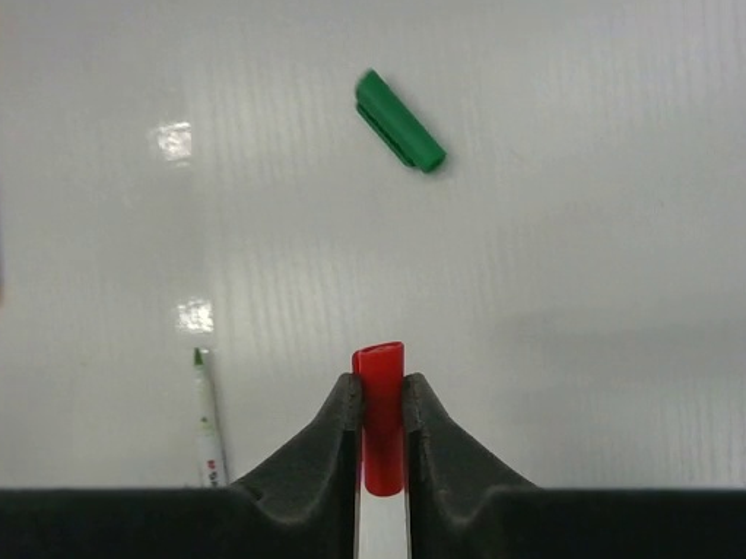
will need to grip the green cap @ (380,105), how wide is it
14 mm
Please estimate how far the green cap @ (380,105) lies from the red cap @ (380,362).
109 mm
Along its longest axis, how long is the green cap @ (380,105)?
42 mm
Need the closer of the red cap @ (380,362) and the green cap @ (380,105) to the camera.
the red cap
